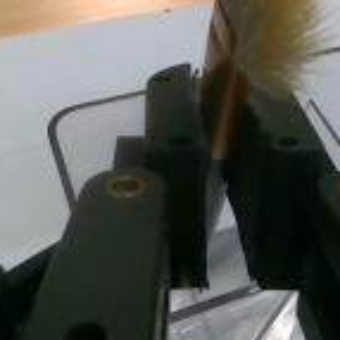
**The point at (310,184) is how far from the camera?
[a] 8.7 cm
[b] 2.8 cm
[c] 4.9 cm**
[a] 8.7 cm

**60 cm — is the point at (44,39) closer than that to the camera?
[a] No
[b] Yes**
[b] Yes

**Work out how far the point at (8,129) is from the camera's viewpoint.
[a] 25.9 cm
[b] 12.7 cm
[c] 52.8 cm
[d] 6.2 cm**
[a] 25.9 cm

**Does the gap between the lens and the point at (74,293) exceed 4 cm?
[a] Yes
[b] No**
[a] Yes

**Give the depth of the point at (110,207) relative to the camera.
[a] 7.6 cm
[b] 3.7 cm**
[a] 7.6 cm

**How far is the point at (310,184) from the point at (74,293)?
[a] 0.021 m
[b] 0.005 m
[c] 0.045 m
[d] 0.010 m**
[c] 0.045 m

